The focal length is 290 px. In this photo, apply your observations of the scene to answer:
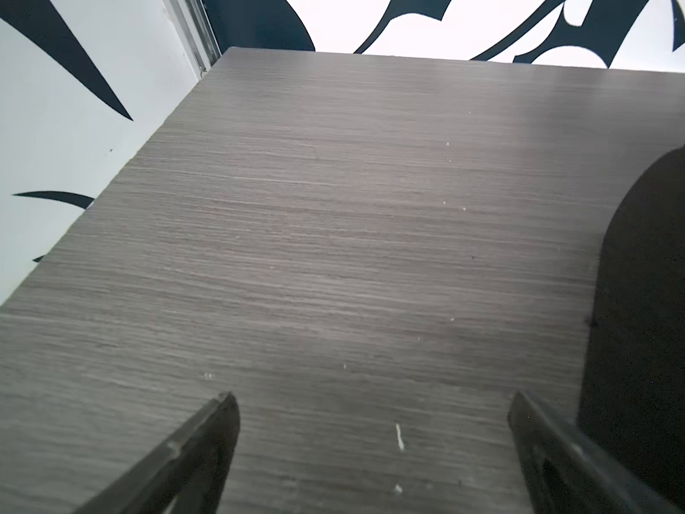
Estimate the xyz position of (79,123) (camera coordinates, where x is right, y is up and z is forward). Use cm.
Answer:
(-24.6, 11.9, 29.3)

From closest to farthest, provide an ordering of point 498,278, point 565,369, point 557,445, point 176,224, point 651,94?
point 557,445, point 565,369, point 498,278, point 176,224, point 651,94

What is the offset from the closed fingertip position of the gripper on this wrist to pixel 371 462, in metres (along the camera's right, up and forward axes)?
(0.004, -0.038, 0.033)

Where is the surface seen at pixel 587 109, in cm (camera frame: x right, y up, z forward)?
(25.7, 14.5, 27.2)

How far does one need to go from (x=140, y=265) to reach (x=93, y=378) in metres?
0.068

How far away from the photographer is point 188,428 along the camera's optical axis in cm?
8.5

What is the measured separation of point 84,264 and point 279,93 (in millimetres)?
236

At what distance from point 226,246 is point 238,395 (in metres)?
0.095

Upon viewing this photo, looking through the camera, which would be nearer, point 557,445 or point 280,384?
point 557,445

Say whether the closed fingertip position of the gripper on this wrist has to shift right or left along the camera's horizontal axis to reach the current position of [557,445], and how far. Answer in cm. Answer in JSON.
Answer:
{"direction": "right", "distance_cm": 4.2}

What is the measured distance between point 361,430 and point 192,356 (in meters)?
0.098

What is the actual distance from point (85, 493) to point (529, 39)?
523 mm

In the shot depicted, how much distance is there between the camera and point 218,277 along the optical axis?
0.192 meters

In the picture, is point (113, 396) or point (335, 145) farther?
point (335, 145)

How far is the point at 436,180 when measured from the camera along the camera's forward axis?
22.6 cm

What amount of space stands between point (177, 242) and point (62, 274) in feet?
0.237

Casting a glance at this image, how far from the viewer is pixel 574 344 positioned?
0.146 metres

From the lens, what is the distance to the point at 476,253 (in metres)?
0.183

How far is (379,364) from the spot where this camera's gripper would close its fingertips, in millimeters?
56

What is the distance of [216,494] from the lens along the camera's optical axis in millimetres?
90

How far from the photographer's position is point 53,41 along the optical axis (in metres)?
0.266

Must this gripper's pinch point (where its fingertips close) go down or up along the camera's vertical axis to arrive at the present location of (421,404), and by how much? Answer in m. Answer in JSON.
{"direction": "down", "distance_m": 0.020}

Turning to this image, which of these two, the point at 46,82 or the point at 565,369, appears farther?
the point at 46,82

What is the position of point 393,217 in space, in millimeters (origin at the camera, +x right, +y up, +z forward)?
(38, 27, 206)

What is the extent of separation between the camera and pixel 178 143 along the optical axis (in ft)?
0.948

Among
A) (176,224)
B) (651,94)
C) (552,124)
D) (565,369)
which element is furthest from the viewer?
(651,94)

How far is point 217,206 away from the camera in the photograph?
0.756 feet
